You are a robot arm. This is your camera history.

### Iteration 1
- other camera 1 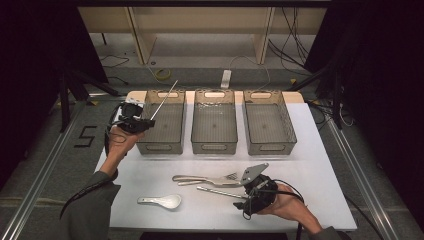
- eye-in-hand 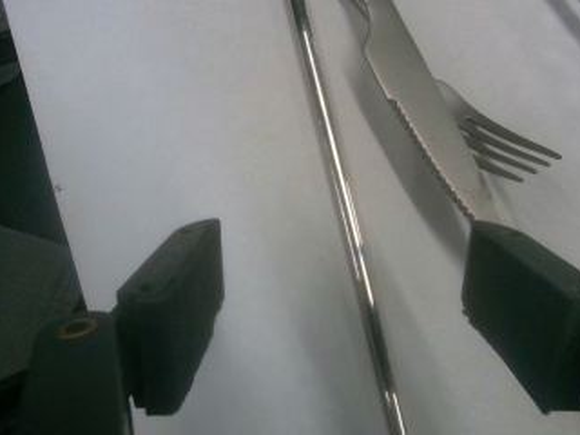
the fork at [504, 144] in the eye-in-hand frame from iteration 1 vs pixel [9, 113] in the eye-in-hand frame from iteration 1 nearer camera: the fork at [504, 144] in the eye-in-hand frame from iteration 1
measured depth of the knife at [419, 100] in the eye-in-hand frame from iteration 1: 14.0 cm

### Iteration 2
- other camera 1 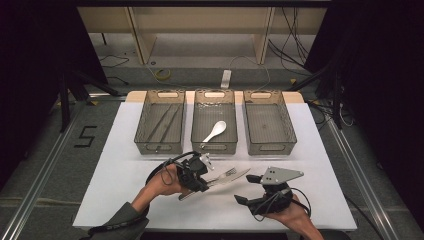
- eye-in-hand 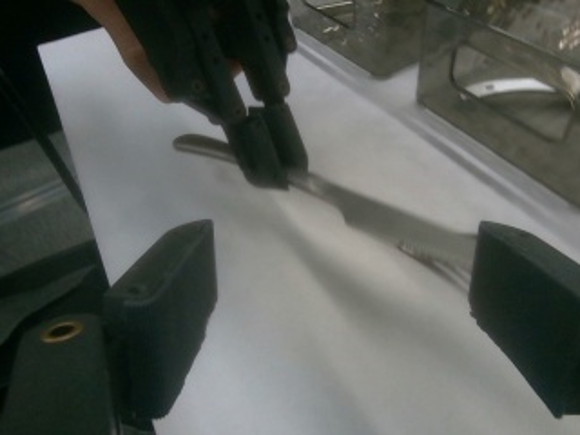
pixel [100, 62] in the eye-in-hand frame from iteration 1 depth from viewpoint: 16.9 cm
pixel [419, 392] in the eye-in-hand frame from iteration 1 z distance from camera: 12.9 cm
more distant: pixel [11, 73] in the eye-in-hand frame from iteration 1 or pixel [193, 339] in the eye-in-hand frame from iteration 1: pixel [11, 73] in the eye-in-hand frame from iteration 1
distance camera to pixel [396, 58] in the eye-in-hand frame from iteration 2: 31.7 cm
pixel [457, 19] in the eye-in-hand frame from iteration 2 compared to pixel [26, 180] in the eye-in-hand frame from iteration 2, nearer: pixel [457, 19] in the eye-in-hand frame from iteration 2
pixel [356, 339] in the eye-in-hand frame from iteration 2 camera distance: 18.6 cm
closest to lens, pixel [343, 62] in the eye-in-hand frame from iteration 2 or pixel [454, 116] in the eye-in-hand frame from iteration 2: pixel [454, 116] in the eye-in-hand frame from iteration 2
